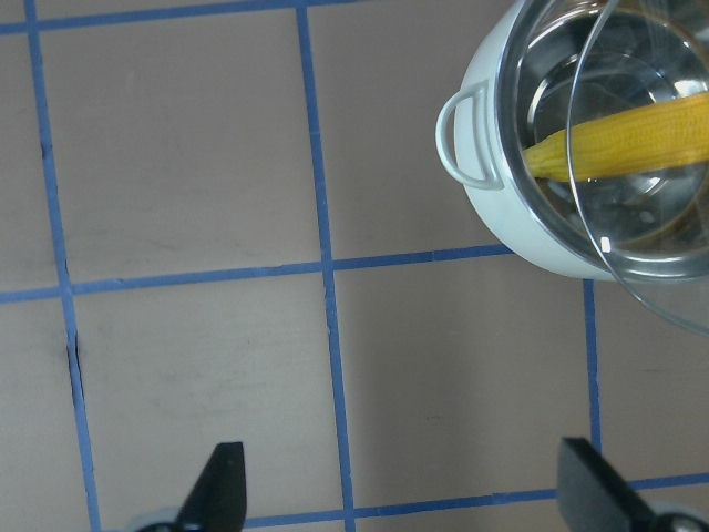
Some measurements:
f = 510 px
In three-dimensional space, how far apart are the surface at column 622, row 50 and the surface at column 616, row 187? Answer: 4.4 inches
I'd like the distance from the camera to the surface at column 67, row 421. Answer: 18.6 inches
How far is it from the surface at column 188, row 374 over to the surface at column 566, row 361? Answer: 13.8 inches
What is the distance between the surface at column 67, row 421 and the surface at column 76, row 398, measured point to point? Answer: 1.0 inches
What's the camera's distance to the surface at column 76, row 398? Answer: 18.5 inches
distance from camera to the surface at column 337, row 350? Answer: 18.6 inches
